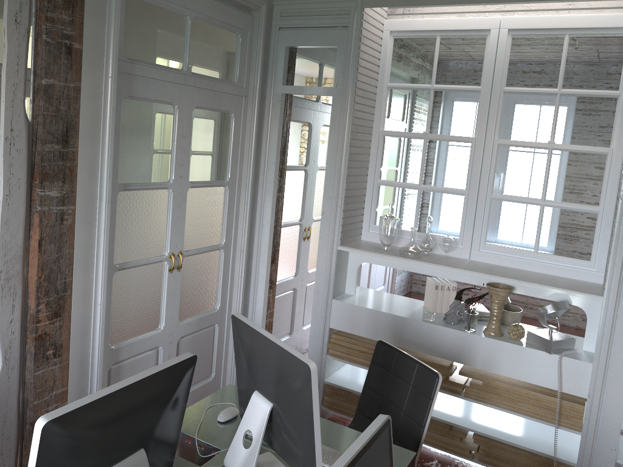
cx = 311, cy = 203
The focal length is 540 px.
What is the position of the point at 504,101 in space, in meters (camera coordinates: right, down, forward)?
(1.15, -0.60, 3.20)

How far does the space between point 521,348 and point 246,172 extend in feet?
6.37

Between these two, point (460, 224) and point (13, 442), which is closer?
point (13, 442)

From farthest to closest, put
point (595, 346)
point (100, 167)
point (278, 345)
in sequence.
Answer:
point (595, 346) → point (100, 167) → point (278, 345)

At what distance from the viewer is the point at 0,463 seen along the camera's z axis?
7.58 ft

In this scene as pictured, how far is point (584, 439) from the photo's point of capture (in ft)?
9.06

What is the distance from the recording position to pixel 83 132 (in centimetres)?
239

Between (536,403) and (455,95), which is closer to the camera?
(536,403)

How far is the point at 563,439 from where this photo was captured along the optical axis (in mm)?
3029

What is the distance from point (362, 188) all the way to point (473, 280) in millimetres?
924

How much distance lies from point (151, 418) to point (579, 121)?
107 inches

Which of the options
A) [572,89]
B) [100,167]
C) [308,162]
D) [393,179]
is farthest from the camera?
[308,162]

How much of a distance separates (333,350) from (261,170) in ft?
4.15

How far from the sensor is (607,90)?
294cm

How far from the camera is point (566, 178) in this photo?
3067 mm

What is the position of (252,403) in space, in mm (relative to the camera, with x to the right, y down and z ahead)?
(-191, 653, 1757)

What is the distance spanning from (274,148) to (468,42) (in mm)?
1384

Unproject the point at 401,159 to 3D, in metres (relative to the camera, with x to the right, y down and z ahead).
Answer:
(0.59, -0.29, 3.53)

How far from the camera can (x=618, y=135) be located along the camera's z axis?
2.90 m

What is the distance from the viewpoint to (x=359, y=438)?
1165 millimetres

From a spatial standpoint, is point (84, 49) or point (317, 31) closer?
point (84, 49)

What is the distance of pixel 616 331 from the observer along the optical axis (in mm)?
2673

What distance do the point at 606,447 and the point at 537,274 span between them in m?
0.92
